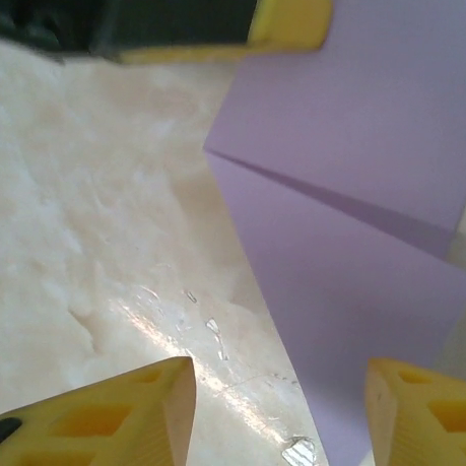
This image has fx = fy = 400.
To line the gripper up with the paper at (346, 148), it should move 2.9 cm right and 2.8 cm up.
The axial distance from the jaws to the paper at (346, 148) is 9.9 cm.
